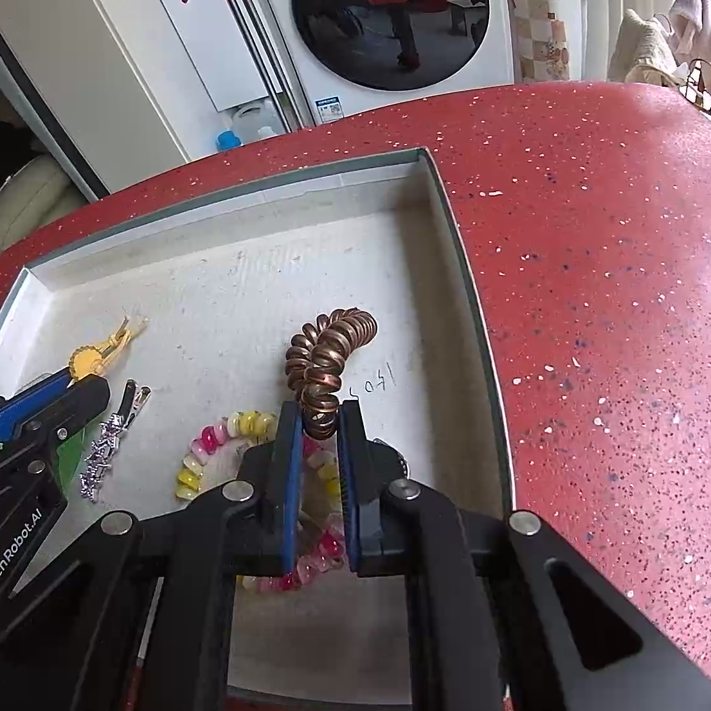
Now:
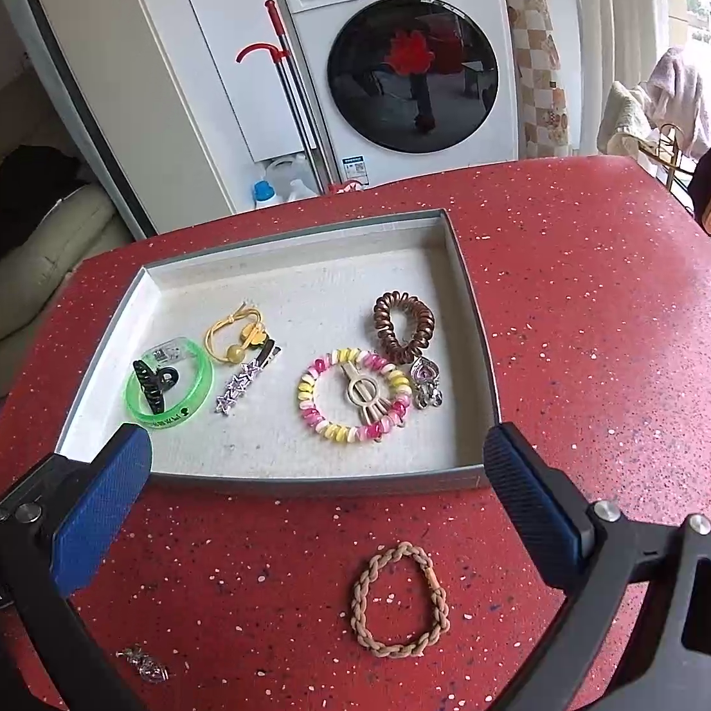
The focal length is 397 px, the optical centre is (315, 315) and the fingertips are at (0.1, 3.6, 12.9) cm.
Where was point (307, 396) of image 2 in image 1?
[189, 494]
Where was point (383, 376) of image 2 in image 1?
[309, 471]
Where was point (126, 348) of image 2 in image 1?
[10, 373]
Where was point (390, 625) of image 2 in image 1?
out of view
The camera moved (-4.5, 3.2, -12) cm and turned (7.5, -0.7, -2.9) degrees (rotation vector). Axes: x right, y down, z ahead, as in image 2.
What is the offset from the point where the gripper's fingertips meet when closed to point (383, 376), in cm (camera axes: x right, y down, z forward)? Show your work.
Match in image 1: (309, 471)
Lens distortion: small
Without the rotation = (309, 471) rotated by (-7.5, 0.7, 2.9) degrees = (304, 534)
Disparity in y = 534 − 376 = 158 px
Pixels from centre = 534 − 315 = 219 px
Depth = (focal length × move down − pixels from centre × move ahead) / disparity = (397 × 3.2 − 219 × (-12)) / 158 = (1270.4 − (-2628)) / 158 = 3898.4 / 158 = 24.7 cm
Right of the camera = (x − centre x) × depth / focal length = (383 − 315) × 24.7 / 397 = 4.2 cm
Down from the camera = (y − centre y) × depth / focal length = (376 − 315) × 24.7 / 397 = 3.8 cm
Offset = (right, down, depth) − fingertips = (4.2, 3.8, 24.7) − (0.1, 3.6, 12.9) = (4.1, 0.2, 11.8) cm
Between the fingers? no
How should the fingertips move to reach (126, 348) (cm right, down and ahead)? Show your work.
Match in image 1: (10, 373)
Lens distortion: too large to triangulate
Estimated depth ≈ 33.2 cm
Right of the camera ≈ -17.2 cm
Down from the camera ≈ 3.0 cm
Offset = (right, down, depth) − fingertips = (-17.2, 3.0, 33.2) − (0.1, 3.6, 12.9) = (-17.3, -0.6, 20.3) cm
Between the fingers? no
